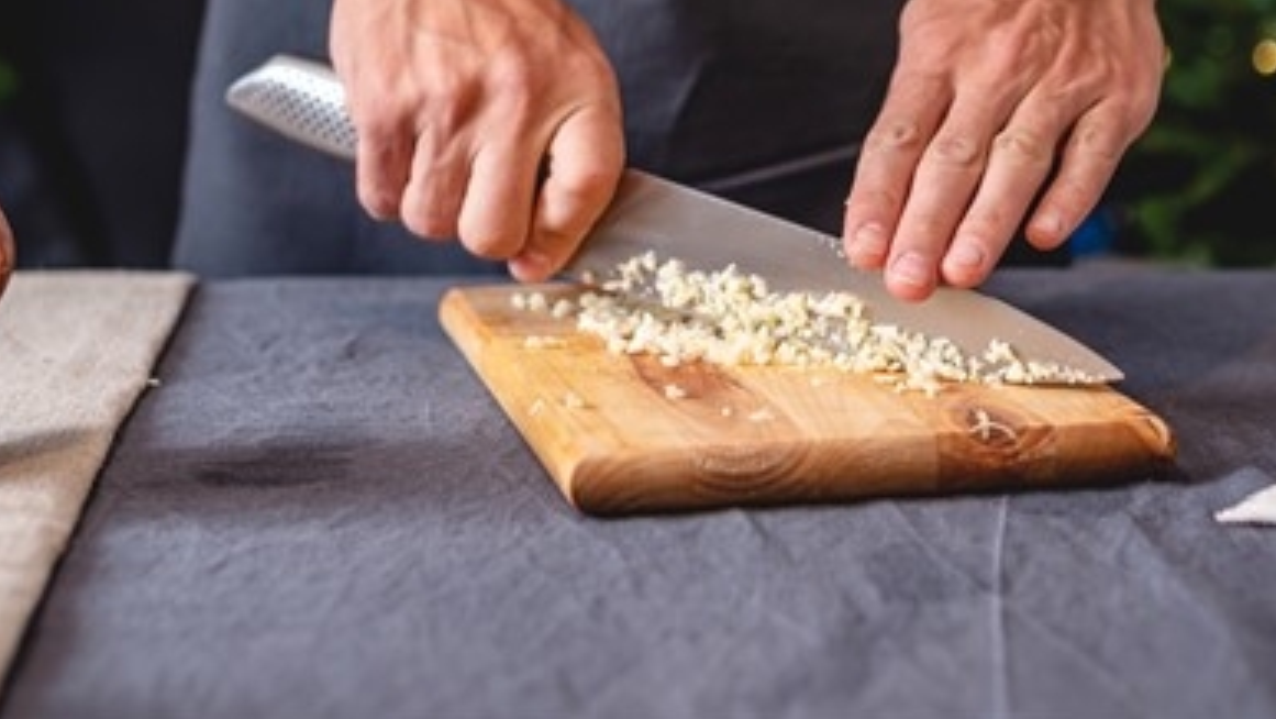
Depth to the wooden cutting board located at [776, 420], please. 1.16 m
The knife located at [690, 232] and the wooden cutting board located at [776, 420]: distance? 0.14 m
Depth reading at the spot at pixel [723, 123]? 1.52 m
Has the knife got more than 0.6 m of space between it and the camera? Yes or no? Yes
How much distance separates the camera from the spot at pixel [885, 361]? 1.22 m
